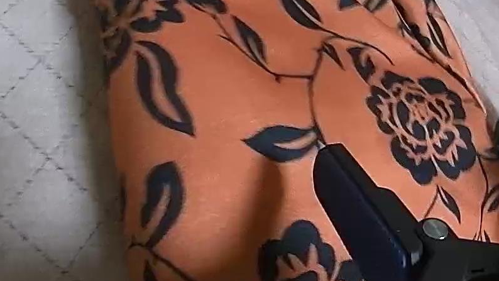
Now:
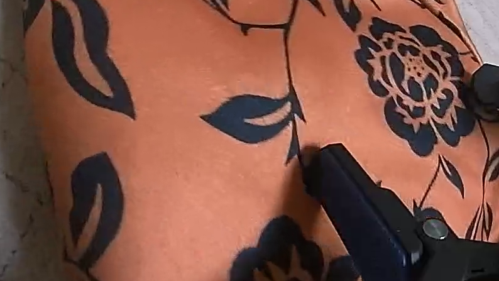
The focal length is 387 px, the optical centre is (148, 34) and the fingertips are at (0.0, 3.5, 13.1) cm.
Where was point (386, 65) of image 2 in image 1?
[393, 109]
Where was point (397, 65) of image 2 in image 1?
[403, 110]
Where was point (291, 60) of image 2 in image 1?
[314, 102]
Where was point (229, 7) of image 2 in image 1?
[266, 61]
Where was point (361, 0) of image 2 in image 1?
[376, 56]
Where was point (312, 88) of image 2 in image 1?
[330, 124]
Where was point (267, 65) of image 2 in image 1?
[294, 105]
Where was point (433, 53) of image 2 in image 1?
[437, 100]
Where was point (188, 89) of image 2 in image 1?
[234, 120]
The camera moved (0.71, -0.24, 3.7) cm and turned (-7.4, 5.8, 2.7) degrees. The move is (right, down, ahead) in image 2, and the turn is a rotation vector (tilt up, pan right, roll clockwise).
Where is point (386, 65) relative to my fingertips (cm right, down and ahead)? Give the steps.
Match in image 1: (393, 109)
Lens distortion: too large to triangulate
Depth by eye ~ 13.3 cm
Right of the camera ~ 9.5 cm
Down from the camera ~ 1.2 cm
Offset = (right, down, depth) - fingertips = (9.5, 1.2, 13.3) - (0.0, 3.5, 13.1) = (9.5, -2.3, 0.2) cm
Is that point where the fingertips would close? no
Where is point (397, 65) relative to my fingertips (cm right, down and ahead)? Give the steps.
Match in image 1: (403, 110)
Lens distortion: too large to triangulate
Depth by eye ~ 13.5 cm
Right of the camera ~ 10.2 cm
Down from the camera ~ 1.2 cm
Offset = (right, down, depth) - fingertips = (10.2, 1.2, 13.5) - (0.0, 3.5, 13.1) = (10.2, -2.3, 0.4) cm
Is that point where the fingertips would close? no
